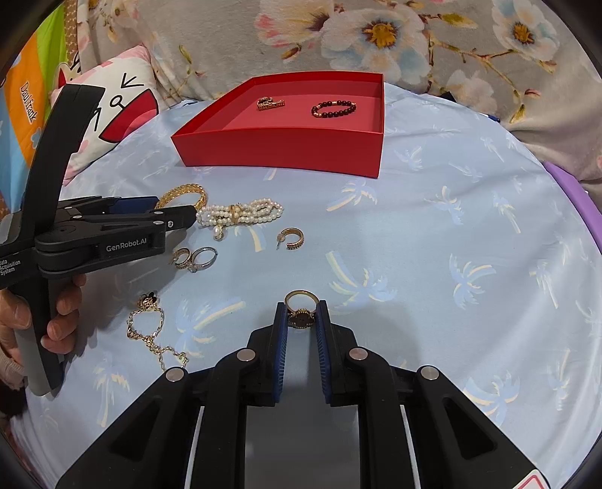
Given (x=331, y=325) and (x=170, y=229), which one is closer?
(x=331, y=325)

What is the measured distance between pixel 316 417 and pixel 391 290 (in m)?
0.086

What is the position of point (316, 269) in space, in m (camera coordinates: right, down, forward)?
(0.009, 0.010, 0.150)

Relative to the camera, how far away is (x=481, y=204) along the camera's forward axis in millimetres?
179

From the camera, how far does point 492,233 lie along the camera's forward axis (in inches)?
6.23

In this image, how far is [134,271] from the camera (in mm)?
157

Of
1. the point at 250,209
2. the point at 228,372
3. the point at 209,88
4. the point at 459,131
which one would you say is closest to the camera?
the point at 228,372

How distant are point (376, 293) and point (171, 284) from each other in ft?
0.458

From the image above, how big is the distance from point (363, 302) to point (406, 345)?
0.036 meters

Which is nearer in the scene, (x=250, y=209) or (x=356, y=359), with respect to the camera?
(x=356, y=359)

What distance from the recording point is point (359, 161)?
0.198 m

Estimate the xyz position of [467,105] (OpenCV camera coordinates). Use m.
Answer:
(0.355, -0.317, 0.331)

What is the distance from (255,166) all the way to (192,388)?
22.7cm

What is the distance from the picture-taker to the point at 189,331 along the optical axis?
12.6 centimetres

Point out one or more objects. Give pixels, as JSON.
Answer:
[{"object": "colourful cushion", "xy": [33, 93]}]

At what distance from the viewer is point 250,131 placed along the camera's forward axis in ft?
0.657

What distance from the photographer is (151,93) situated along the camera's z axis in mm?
425

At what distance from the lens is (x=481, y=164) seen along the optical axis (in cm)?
22.9
